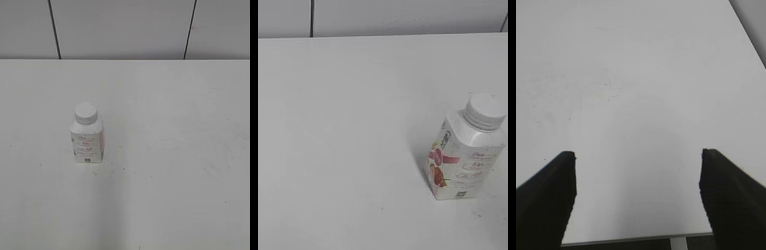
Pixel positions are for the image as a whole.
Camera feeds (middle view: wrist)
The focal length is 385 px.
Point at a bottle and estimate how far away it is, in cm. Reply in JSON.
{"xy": [464, 155], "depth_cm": 37.5}
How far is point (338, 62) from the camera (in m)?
0.629
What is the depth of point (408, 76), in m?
0.613
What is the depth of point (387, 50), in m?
0.663
